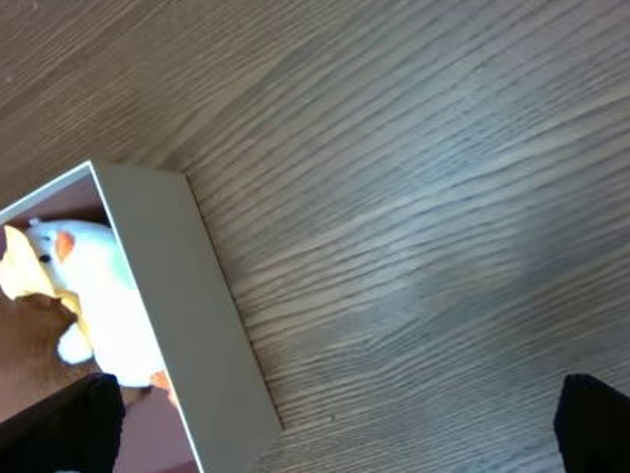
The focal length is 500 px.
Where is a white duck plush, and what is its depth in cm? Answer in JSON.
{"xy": [74, 244], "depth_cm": 31.1}
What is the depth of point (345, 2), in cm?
32.5
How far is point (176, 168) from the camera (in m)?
0.362
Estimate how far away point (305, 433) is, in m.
0.331
